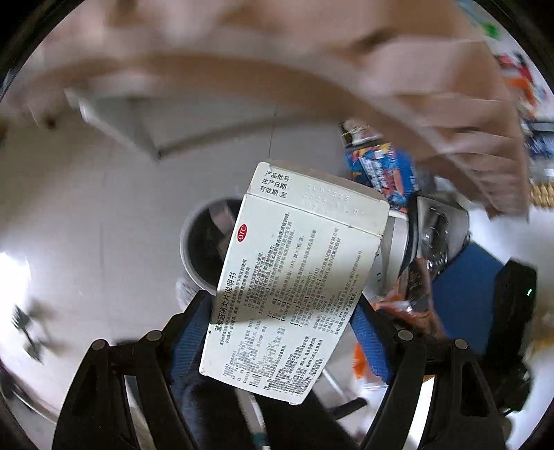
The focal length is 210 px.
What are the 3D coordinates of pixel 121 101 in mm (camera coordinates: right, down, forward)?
(-255, -217, 220)

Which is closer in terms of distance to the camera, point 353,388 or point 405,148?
point 405,148

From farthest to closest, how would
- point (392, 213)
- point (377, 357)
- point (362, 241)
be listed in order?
point (392, 213), point (362, 241), point (377, 357)

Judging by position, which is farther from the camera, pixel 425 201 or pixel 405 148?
pixel 425 201

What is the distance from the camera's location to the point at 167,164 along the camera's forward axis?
2.031 ft

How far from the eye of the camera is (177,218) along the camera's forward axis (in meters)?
0.66

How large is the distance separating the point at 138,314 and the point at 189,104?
79.9cm

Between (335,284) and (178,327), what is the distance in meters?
0.08

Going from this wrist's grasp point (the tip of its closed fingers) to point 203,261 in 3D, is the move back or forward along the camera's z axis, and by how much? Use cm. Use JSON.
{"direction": "forward", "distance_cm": 41.6}

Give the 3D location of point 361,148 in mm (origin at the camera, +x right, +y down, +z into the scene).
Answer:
(324, -346, 748)

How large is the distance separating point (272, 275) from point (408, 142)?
161mm

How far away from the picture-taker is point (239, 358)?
11.9cm

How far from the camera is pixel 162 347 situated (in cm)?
6.6

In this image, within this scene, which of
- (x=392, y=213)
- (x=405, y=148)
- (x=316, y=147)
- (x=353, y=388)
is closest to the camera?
(x=405, y=148)

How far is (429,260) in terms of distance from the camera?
483mm

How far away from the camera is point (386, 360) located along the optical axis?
62mm

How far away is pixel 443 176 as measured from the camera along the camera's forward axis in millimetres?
204

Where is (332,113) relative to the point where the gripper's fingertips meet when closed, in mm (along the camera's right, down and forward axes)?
(39, -125, 4)

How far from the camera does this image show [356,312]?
0.342ft

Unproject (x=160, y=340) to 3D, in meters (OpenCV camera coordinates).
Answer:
(-0.047, 0.041, 0.068)

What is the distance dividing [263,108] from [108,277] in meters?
0.86

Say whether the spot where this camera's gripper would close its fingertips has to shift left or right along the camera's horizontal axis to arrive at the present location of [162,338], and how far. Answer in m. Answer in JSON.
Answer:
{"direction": "left", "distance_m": 0.046}

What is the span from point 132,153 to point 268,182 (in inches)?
28.57

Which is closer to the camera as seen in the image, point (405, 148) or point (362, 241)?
point (362, 241)

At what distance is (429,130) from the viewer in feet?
0.39

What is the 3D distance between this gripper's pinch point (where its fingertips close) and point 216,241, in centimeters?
51.6

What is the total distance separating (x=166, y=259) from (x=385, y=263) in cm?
101.6
